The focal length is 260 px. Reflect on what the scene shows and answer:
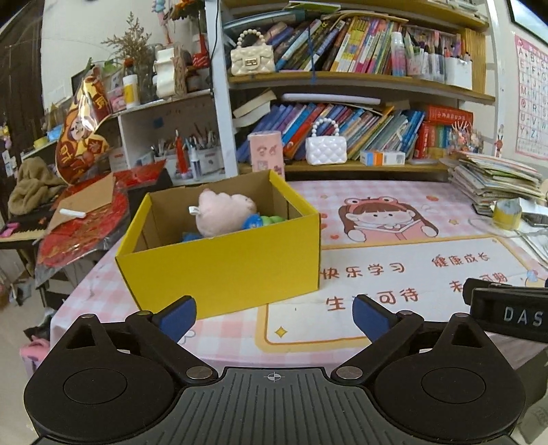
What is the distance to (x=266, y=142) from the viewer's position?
1.942 ft

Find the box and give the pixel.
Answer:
(223, 270)

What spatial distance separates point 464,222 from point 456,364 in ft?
1.862

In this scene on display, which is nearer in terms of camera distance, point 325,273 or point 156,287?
point 156,287

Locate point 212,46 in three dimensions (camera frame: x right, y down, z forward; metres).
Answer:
(-0.176, -0.525, 0.552)

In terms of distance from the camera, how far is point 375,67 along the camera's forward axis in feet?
2.053

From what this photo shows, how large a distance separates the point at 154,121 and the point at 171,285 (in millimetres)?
958

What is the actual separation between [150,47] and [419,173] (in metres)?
1.047

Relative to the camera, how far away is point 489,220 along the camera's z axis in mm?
465

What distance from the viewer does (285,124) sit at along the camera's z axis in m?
0.746

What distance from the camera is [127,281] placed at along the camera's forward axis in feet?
0.828

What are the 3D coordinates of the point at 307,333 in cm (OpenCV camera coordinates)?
(3.6, 11.4, 28.2)

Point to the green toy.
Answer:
(272, 219)

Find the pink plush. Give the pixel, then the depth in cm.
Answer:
(223, 213), 39.1 cm

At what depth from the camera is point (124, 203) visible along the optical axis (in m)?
0.620

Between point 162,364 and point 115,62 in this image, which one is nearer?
point 162,364

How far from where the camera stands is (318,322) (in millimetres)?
295

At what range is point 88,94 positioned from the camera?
0.637m

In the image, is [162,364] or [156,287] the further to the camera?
[156,287]

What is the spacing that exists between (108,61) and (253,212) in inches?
42.44
